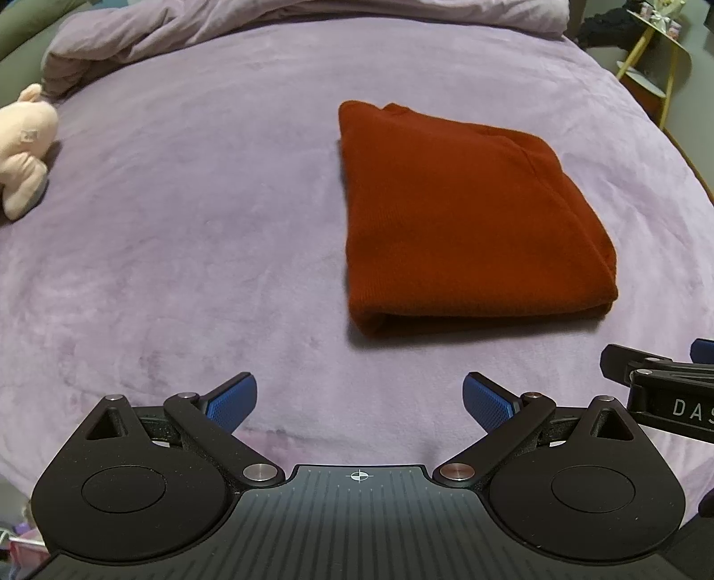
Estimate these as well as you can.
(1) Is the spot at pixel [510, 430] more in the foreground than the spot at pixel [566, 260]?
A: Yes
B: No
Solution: A
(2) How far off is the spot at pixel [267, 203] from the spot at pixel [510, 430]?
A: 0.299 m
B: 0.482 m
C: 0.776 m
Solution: A
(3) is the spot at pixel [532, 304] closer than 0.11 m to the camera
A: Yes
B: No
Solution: B
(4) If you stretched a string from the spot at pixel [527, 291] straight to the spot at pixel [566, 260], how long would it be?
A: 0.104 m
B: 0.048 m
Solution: B
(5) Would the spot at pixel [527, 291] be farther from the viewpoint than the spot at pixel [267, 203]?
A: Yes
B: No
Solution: B
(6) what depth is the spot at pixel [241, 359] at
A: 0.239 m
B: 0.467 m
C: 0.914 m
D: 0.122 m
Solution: A
